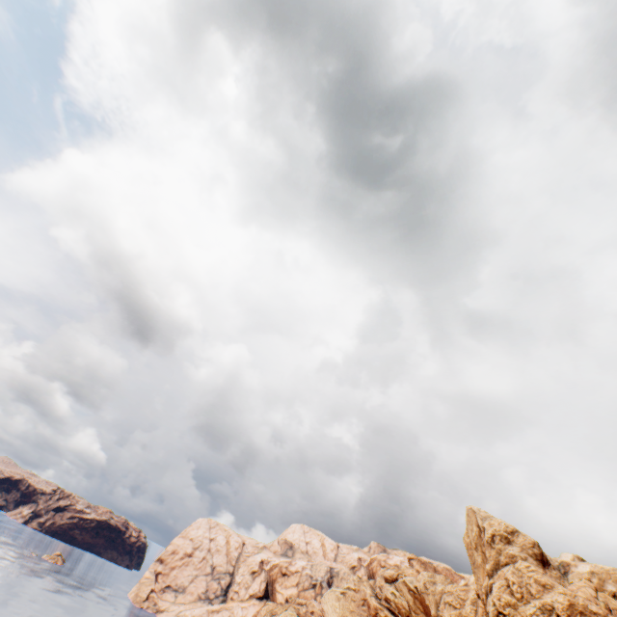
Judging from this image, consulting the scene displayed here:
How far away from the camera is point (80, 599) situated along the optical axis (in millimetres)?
76375

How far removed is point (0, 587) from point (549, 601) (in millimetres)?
99320

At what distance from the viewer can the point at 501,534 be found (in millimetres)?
55844

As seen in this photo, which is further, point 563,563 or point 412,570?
point 412,570

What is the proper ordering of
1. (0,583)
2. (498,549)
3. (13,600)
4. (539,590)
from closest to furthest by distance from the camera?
(539,590)
(498,549)
(13,600)
(0,583)

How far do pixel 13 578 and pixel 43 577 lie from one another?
12.1 m

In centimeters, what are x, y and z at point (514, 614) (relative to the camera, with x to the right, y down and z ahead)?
(2967, 4412, 4447)

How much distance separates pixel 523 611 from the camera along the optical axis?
44188 millimetres

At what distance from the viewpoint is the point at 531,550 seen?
53844 millimetres

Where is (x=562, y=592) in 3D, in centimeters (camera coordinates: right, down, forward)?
(3749, 4190, 4553)

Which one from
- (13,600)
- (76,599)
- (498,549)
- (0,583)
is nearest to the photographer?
(498,549)

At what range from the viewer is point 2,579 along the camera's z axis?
66.1m

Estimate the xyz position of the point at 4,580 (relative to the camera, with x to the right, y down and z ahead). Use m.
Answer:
(-65.07, 58.27, 66.00)

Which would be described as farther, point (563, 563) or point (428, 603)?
point (428, 603)

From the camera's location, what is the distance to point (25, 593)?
213 feet

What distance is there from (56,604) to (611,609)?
103506mm

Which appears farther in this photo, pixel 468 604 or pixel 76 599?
pixel 76 599

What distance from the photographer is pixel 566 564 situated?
2136 inches

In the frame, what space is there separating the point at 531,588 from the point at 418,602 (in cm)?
3725

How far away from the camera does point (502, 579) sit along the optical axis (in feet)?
164

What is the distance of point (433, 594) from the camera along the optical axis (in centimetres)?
6875

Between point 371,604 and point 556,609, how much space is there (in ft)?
179

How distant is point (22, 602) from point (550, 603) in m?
93.5
